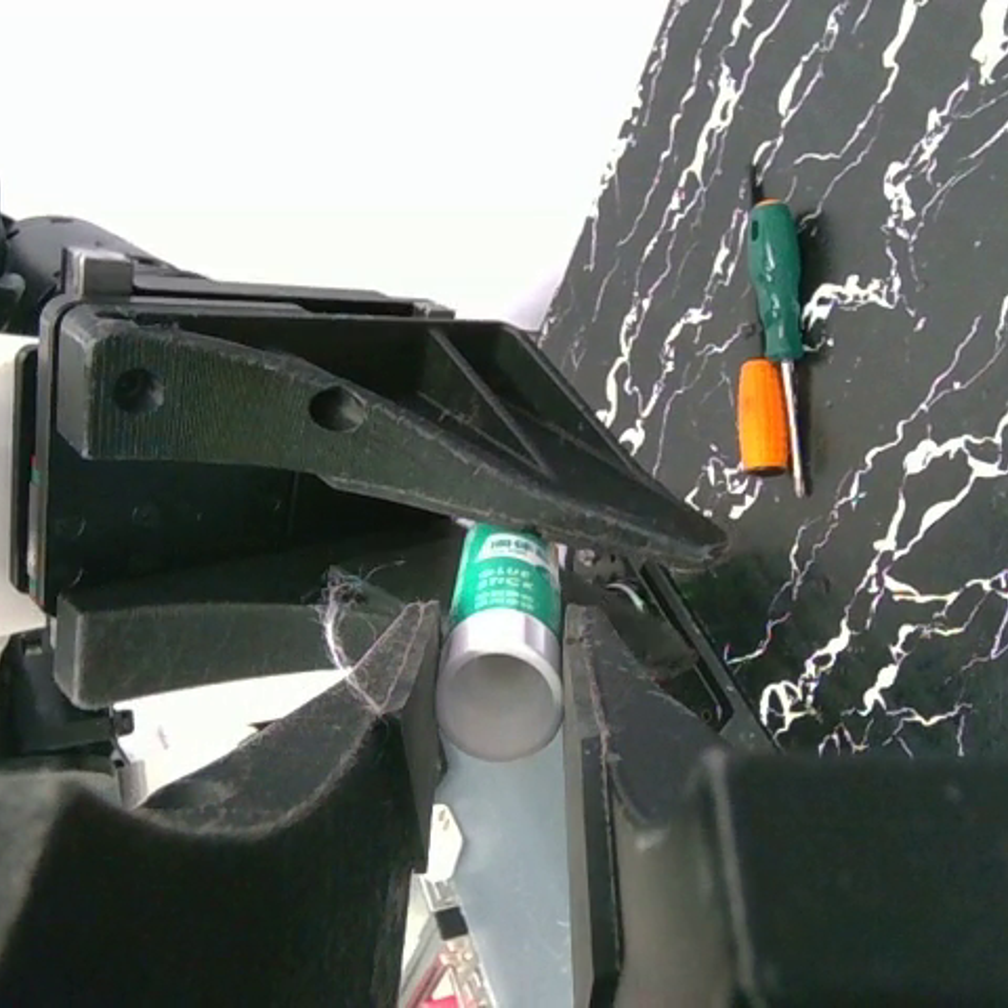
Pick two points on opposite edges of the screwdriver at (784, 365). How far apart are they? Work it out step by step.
Real span ≈ 16.2 cm
Edge pixels: (768, 198), (798, 495)
Span in pixels = sqrt((798 - 768)^2 + (495 - 198)^2) = 299 px
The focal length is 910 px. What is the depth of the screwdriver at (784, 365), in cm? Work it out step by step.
Distance from the camera = focal length * real span / span in pixels = 910 * 16.2 / 299 = 49.3 cm
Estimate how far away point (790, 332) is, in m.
0.496
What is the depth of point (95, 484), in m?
0.163
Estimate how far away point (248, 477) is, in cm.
18.4
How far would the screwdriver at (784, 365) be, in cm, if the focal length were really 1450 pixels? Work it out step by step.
Distance from the camera = focal length * real span / span in pixels = 1450 * 16.2 / 299 = 78.6 cm
